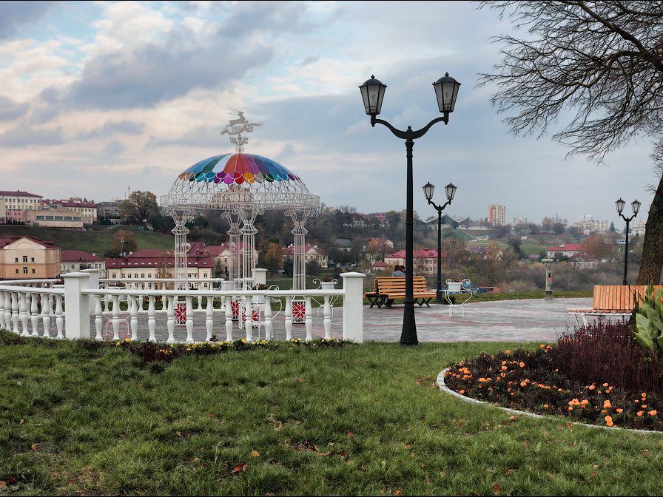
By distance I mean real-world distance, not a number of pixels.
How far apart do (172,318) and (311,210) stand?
4826 millimetres

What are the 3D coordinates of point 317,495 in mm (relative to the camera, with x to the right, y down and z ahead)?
(-96, 1657, 3268)

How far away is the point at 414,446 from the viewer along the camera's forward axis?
392 centimetres

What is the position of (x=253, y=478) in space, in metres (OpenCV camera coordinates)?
(-0.54, 1.60, 3.40)

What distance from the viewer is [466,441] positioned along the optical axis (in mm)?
3962

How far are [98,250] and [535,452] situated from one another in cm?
2872

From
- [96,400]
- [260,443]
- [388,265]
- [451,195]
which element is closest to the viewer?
[260,443]

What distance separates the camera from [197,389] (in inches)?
212

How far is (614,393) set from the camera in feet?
16.1

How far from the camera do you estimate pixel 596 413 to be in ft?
14.9

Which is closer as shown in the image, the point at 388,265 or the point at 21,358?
the point at 21,358

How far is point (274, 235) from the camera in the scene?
27396mm

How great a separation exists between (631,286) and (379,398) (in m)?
7.03

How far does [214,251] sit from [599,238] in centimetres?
3590

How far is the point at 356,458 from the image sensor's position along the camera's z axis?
374 cm

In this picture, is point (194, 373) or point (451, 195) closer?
point (194, 373)

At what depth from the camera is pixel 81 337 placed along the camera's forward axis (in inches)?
301

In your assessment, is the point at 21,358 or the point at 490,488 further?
the point at 21,358

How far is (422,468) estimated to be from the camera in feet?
11.7

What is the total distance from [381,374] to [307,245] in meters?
6.83

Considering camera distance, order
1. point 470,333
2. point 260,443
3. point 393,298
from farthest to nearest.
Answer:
point 393,298, point 470,333, point 260,443

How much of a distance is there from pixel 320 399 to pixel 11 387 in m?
3.26

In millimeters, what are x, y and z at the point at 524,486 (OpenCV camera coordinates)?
(1311, 1611, 3283)
